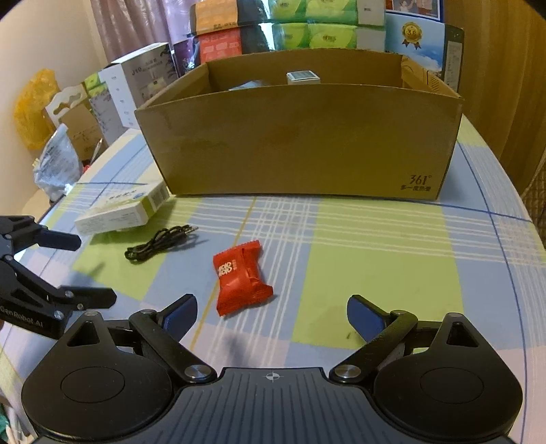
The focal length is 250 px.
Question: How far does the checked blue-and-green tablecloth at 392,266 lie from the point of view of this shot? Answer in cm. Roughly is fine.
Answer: Looks like 21 centimetres.

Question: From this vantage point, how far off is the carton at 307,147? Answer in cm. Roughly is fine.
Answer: The carton at 307,147 sits about 23 centimetres away.

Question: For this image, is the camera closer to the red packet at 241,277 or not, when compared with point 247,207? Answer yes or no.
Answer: Yes

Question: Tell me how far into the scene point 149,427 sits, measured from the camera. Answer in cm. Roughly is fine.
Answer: About 4 centimetres from the camera.

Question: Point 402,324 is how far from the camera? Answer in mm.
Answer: Depth: 77 millimetres.

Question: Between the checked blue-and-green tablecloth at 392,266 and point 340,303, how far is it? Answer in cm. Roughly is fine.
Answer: About 6 centimetres apart.

